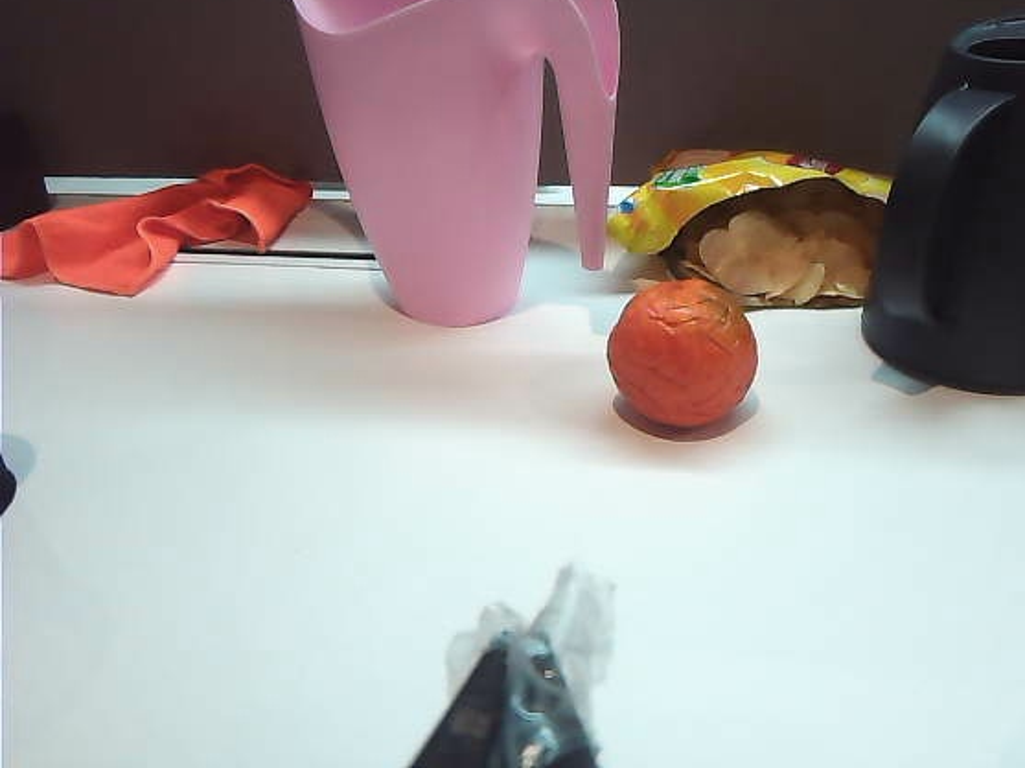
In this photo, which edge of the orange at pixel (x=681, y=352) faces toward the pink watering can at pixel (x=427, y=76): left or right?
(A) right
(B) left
B
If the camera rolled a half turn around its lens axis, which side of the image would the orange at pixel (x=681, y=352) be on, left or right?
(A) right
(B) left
B
